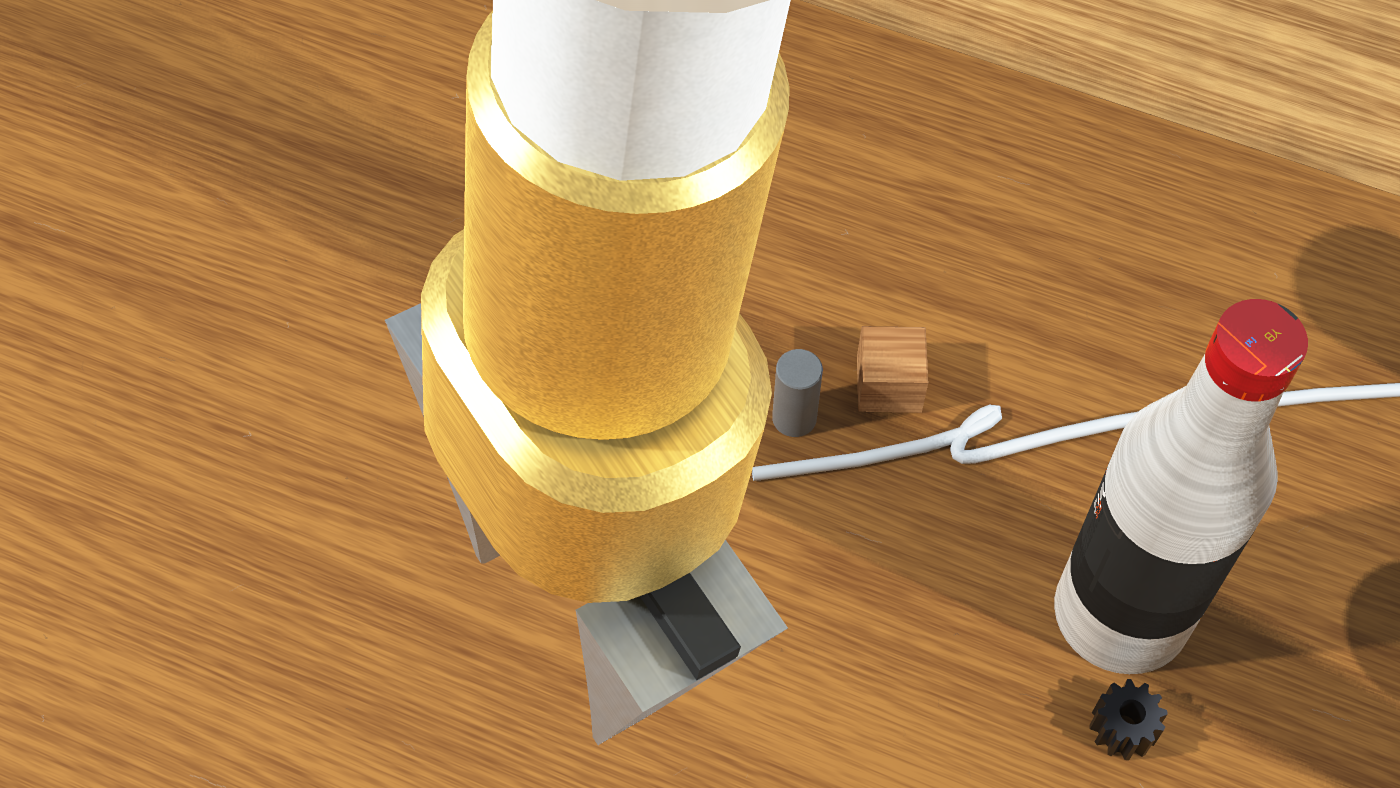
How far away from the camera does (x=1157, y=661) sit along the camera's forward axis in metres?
0.807

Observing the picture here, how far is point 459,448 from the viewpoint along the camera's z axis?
13.67 inches

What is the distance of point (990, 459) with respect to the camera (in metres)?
0.864

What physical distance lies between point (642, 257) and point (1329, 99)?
1639mm

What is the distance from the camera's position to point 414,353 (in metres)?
0.390

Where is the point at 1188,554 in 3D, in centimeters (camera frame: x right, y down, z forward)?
(18.2, 6.0, 70.9)

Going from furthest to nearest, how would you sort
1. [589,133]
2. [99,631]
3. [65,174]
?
[65,174] → [99,631] → [589,133]

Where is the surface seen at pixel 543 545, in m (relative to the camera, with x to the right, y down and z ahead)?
(-0.028, 0.027, 0.340)

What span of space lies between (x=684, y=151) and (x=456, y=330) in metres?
0.085

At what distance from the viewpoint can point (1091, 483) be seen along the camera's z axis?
0.861 m

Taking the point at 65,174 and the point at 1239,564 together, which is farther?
the point at 65,174

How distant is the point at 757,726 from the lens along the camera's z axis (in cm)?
80.4

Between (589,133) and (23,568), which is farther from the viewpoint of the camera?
(23,568)

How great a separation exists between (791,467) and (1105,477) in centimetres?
17.0

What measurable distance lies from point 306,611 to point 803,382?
0.784 ft

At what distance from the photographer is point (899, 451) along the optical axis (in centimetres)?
86.2

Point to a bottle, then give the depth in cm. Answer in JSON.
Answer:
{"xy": [1181, 497], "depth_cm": 68.6}

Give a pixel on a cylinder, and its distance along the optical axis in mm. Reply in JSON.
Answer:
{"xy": [797, 392], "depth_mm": 835}

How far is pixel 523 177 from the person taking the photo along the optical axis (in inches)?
10.50
